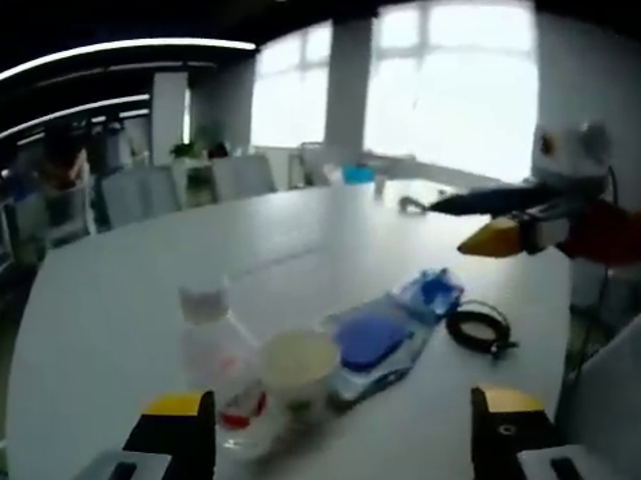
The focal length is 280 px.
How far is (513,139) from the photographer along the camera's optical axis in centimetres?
187.8

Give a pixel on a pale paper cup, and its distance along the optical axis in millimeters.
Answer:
(300, 368), 221 millimeters

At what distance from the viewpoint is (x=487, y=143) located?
2.06 metres

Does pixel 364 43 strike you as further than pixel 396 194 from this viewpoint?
Yes

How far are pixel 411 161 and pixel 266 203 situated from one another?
78.46 inches

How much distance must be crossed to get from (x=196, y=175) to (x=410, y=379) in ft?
15.62

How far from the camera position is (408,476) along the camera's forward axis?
0.18m

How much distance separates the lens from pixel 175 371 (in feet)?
0.97

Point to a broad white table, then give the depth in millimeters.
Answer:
(147, 330), 361 millimeters

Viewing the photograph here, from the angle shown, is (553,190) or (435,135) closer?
(553,190)

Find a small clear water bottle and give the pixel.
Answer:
[214, 358]

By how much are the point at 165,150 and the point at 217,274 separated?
17.376ft

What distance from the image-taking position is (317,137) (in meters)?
3.45

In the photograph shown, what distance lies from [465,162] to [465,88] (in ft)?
2.31

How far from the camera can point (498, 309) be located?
0.44 metres

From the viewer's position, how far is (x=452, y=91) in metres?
2.15

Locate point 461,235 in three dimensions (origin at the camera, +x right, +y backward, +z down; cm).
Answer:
(45.3, -84.2, -2.2)

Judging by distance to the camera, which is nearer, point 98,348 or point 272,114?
point 98,348

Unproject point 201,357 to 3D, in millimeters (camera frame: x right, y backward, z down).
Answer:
(-76, -157, 72)

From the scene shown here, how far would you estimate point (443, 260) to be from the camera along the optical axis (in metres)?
0.65

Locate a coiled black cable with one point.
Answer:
[479, 329]
